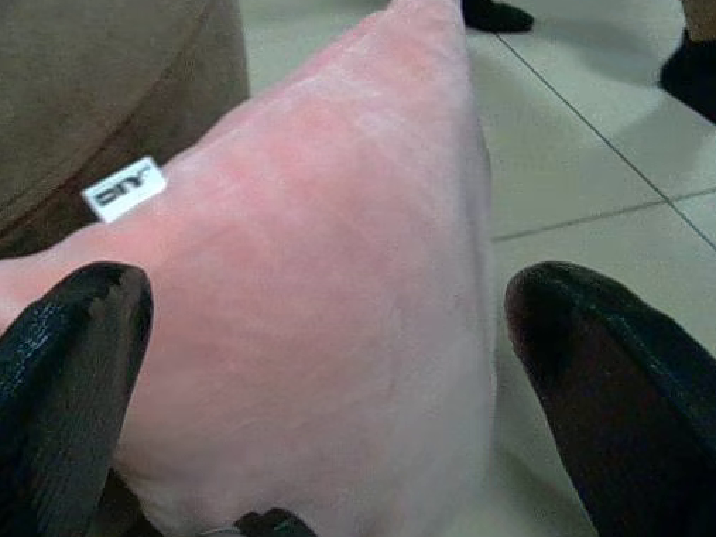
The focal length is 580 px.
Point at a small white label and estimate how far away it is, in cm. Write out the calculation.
Location: (126, 187)
Opposite edges: (91, 210), (161, 170)
Size in the image = √((161 − 91)² + (210 − 170)²) = 81 px
Real size ≈ 3.2 cm
Depth = focal length × real size / size in the image = 580 × 3.2 / 81 = 22.9 cm
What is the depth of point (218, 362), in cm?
22.3
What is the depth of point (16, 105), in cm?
24.3
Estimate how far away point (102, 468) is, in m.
0.084
